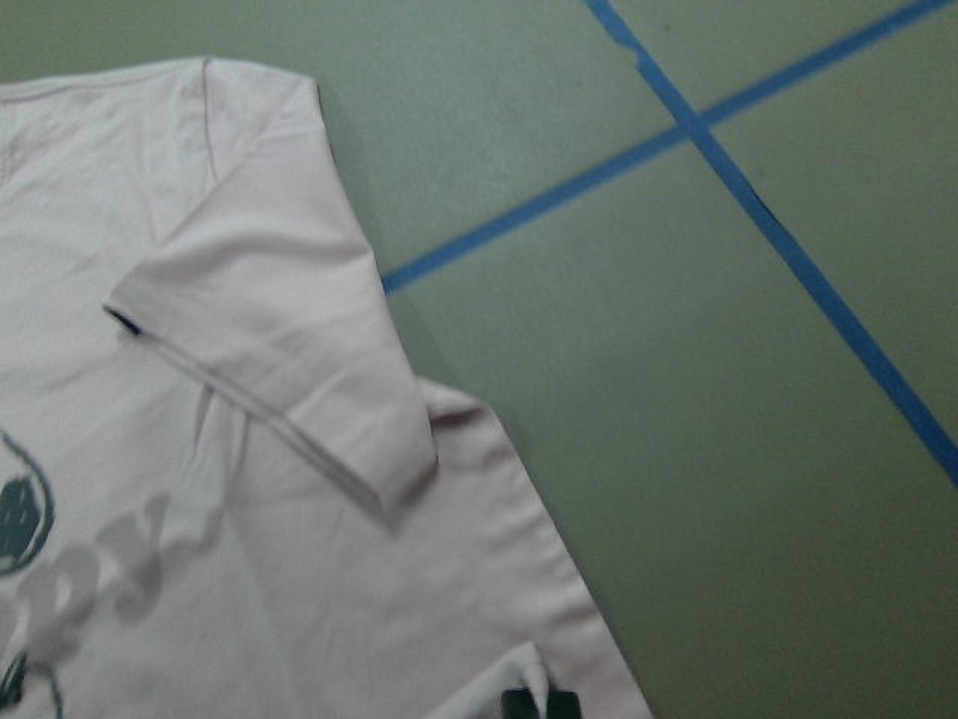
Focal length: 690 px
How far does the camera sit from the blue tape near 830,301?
Roughly 294 mm
